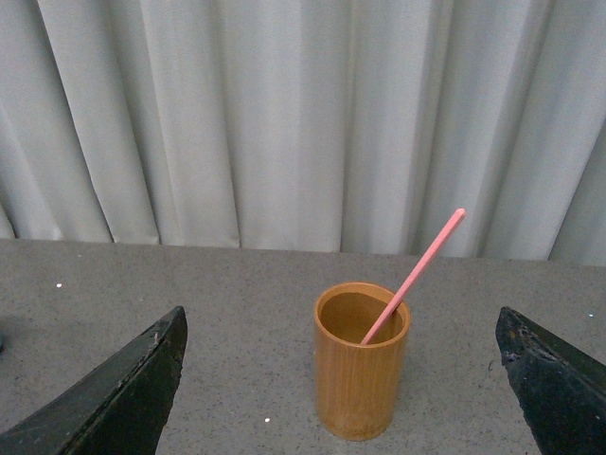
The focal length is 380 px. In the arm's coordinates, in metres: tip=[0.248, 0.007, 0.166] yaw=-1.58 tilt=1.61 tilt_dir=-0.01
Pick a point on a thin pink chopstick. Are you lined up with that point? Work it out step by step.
Thin pink chopstick: at (457, 217)
Where the gripper would land if it went straight down: below the image
Offset right in the image: about 0.111 m
Offset up in the image: about 0.188 m
Image right, in the arm's axes = (cos(yaw), sin(yaw)) = (cos(-1.58), sin(-1.58)) = (-0.009, -1.000)
Image up, in the arm's axes = (-sin(yaw), cos(yaw)) = (1.000, -0.009)
Move = offset right * image right + offset up * image up = 0.111 * (-0.009, -1.000) + 0.188 * (1.000, -0.009) = (0.187, -0.113) m
Goal = tip + move = (0.248, 0.007) + (0.187, -0.113) = (0.435, -0.106) m
Distance to move = sqrt(0.187^2 + (-0.113)^2) = 0.218 m
Lined up (within 0.02 m)? 0.218 >= 0.02, so no
